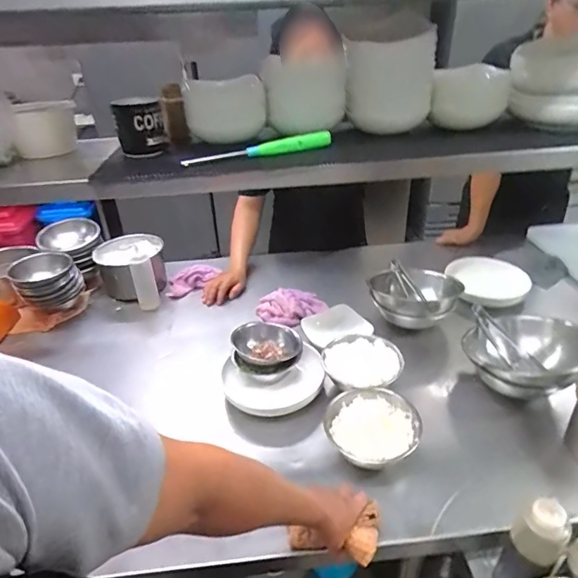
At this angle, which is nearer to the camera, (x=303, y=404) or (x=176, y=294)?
(x=303, y=404)

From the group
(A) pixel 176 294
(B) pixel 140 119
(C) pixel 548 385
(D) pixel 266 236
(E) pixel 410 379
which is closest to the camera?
(B) pixel 140 119

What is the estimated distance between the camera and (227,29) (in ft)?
2.907

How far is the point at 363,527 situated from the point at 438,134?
2.408ft

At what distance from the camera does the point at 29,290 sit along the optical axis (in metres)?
1.210

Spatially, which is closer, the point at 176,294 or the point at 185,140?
the point at 185,140

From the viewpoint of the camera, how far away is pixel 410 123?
86.1cm

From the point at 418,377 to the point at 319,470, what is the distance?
1.171 feet

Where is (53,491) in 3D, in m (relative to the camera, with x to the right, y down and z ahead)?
(-0.115, 0.099, 0.220)

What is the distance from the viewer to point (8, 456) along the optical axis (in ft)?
0.636

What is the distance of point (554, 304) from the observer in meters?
1.243

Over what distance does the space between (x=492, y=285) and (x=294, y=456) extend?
2.467 feet

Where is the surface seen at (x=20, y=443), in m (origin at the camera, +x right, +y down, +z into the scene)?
(-0.121, 0.069, 0.203)

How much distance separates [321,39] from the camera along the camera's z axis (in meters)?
1.234

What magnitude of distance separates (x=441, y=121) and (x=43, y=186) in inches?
28.46

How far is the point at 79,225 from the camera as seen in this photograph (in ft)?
4.700

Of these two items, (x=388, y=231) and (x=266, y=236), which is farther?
(x=388, y=231)

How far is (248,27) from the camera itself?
36.33 inches

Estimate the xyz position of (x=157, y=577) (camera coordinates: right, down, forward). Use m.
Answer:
(-0.199, 0.437, 0.682)

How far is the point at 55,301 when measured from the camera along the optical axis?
4.089ft

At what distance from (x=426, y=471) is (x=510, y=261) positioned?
0.838 metres

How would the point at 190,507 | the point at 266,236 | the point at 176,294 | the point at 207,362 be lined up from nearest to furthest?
the point at 190,507, the point at 207,362, the point at 176,294, the point at 266,236
